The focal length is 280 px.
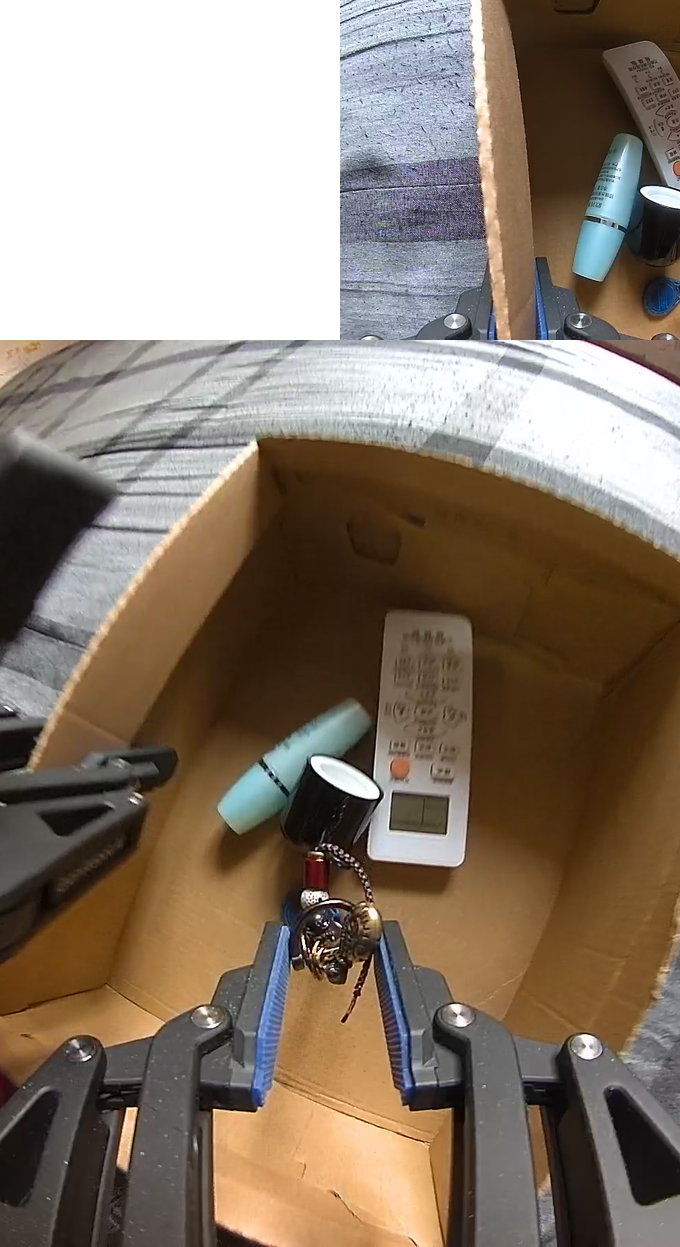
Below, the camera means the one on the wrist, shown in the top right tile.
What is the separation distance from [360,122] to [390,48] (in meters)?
0.067

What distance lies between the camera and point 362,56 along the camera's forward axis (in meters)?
0.204

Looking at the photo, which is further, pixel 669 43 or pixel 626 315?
pixel 669 43

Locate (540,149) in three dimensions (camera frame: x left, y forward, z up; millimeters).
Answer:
(-19, 175, 13)

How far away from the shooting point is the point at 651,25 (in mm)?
162

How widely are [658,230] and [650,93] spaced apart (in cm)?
8.7

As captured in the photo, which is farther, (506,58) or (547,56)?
(547,56)

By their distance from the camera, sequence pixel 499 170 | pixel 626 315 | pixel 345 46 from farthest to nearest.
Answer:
pixel 345 46 → pixel 626 315 → pixel 499 170

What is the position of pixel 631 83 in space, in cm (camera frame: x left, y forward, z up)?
(-7.6, 16.1, 5.6)

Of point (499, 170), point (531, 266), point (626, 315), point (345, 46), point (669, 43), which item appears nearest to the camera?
point (499, 170)

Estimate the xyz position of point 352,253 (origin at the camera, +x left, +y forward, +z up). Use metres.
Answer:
(0.114, 0.174, -0.057)

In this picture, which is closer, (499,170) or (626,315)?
(499,170)

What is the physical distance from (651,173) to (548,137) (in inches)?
2.80

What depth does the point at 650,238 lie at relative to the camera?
0.437ft

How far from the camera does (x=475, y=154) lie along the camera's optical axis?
0.595ft

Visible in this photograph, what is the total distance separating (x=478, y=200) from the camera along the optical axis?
0.176 metres

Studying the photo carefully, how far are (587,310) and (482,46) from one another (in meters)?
0.159

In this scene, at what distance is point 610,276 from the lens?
16.0cm

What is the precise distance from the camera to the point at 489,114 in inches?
2.63

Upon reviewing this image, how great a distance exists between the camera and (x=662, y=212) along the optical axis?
0.127 meters

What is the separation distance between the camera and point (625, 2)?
14.3cm

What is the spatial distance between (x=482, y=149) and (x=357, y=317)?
18.3 cm

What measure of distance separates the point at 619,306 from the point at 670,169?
94 mm
